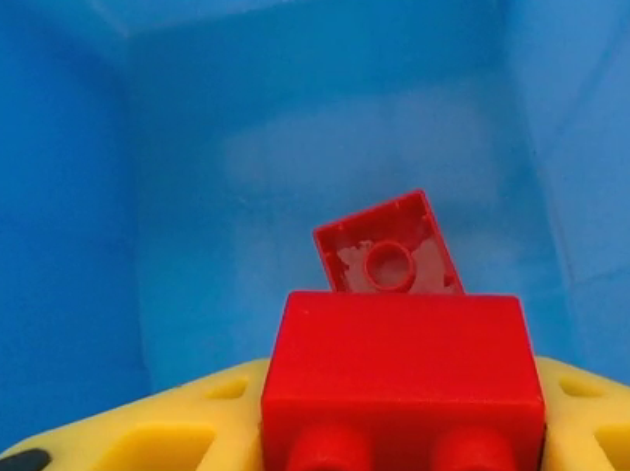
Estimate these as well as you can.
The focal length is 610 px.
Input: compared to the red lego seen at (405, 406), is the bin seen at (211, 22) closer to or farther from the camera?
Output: farther
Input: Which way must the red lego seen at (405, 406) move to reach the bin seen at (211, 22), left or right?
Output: left
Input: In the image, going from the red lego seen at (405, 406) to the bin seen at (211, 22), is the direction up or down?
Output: up
